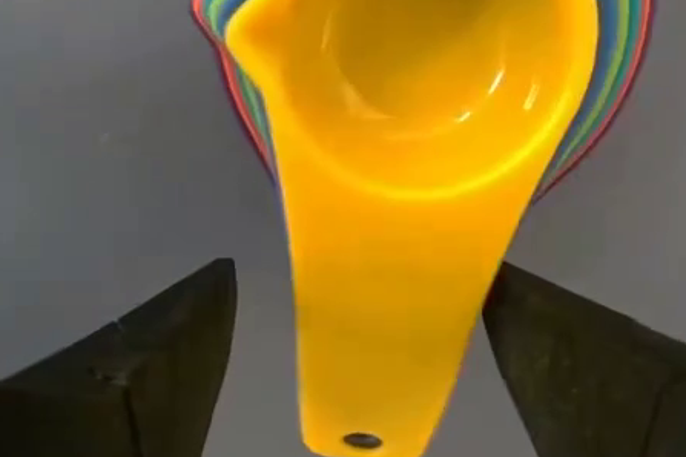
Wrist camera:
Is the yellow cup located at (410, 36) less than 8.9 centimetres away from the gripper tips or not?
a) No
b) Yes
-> b
